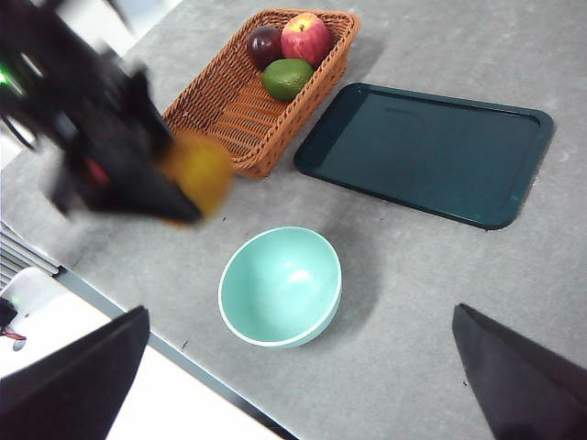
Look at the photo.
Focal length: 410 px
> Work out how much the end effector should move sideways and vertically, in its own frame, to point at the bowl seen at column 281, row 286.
left: 2.1 centimetres, then down: 15.4 centimetres
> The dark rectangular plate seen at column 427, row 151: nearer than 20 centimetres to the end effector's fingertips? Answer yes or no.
no
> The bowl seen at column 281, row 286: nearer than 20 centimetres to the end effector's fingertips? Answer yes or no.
no
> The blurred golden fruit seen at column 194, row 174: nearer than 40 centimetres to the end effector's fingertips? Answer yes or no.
yes
